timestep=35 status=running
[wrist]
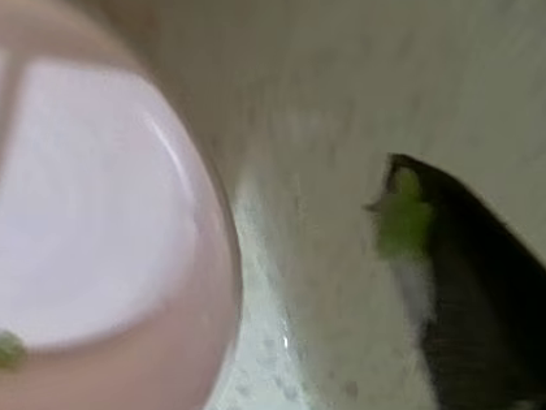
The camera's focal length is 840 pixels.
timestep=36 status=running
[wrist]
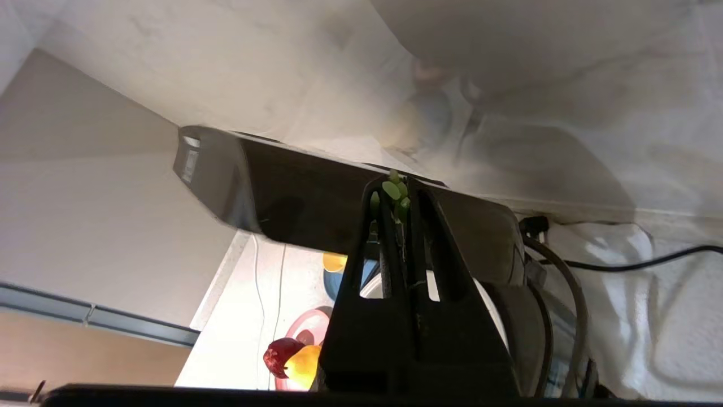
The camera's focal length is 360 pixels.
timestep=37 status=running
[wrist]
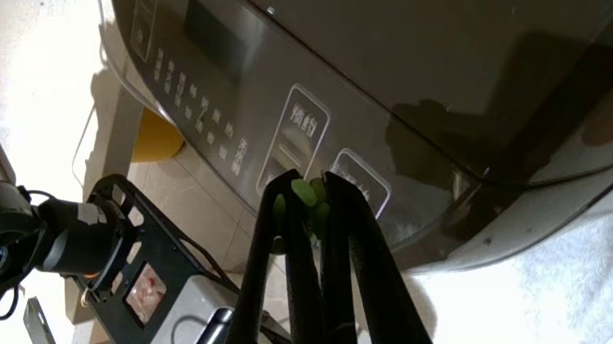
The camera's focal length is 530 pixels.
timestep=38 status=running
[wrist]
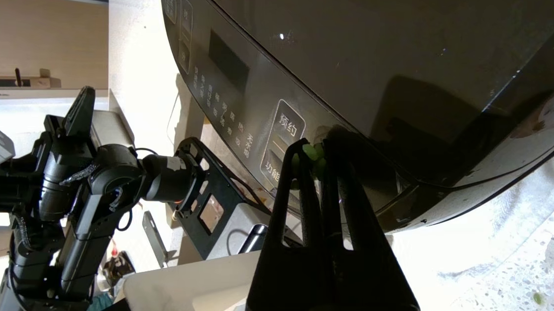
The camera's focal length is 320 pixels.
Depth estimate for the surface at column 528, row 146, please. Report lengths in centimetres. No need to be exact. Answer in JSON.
{"value_cm": 9}
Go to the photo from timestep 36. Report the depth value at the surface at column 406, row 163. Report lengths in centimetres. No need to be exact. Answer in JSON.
{"value_cm": 58}
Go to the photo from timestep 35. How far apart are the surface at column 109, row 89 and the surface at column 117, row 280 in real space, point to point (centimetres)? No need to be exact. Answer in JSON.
{"value_cm": 5}
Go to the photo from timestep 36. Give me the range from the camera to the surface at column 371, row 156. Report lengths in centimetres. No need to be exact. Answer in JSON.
{"value_cm": 63}
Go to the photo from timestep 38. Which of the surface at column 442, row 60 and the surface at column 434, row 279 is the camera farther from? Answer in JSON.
{"value": "surface at column 434, row 279"}
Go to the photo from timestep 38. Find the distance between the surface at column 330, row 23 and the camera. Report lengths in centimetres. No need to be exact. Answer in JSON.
{"value_cm": 11}
